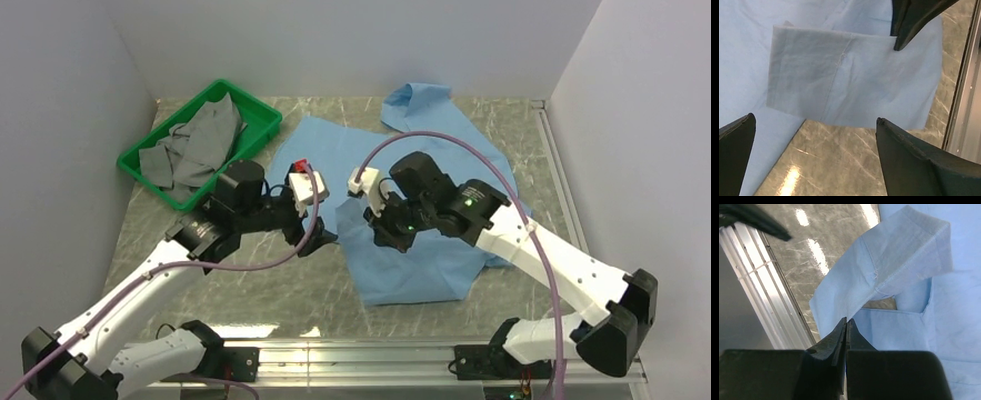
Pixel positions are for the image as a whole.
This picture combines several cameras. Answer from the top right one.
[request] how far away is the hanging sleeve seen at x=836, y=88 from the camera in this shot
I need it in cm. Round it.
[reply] 21
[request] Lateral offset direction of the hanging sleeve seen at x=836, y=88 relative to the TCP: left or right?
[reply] right
